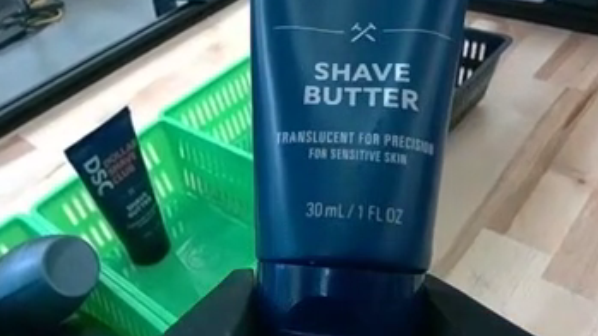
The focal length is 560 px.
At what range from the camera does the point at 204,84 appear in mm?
416

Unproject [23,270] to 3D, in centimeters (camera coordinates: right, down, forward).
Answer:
(-12.7, 4.7, 24.8)

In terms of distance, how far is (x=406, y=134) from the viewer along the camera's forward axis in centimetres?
8.9

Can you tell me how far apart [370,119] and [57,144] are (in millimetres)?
451

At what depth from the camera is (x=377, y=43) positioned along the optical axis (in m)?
0.087

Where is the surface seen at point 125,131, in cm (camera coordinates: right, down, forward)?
(-9.9, -2.1, 31.4)

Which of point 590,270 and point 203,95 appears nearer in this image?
point 590,270

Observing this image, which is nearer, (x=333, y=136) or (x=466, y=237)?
(x=333, y=136)

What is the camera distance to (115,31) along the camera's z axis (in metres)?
2.759

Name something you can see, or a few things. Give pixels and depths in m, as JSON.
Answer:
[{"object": "dark blue shave-butter tube", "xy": [360, 57], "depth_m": 0.088}]

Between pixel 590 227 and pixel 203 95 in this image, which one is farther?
pixel 203 95

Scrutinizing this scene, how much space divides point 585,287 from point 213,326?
11.59 inches

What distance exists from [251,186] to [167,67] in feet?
0.868

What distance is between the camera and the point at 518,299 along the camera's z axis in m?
0.311

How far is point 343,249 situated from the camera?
0.088 metres

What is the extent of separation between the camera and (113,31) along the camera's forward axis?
2.762 meters

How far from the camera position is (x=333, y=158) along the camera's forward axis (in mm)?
89

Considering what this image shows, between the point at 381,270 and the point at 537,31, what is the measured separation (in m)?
0.521
